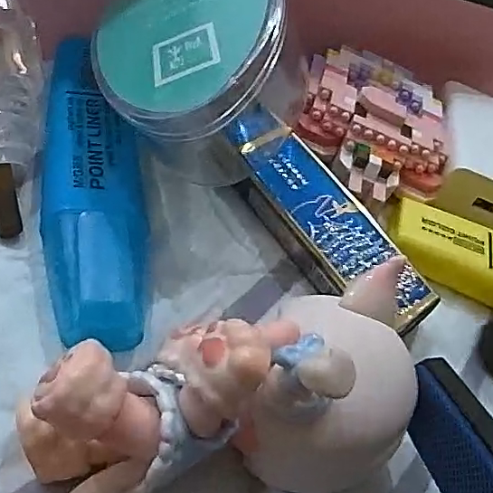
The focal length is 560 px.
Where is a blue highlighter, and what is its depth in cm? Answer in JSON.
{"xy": [90, 197], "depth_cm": 12.9}
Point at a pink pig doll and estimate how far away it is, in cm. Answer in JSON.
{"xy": [239, 405], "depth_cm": 8.3}
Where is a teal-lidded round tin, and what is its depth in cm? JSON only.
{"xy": [194, 61], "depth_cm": 12.2}
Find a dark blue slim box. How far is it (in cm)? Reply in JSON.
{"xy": [329, 215], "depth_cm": 14.0}
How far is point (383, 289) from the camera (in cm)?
10.4
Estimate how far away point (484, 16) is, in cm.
17.4
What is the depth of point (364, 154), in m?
0.152
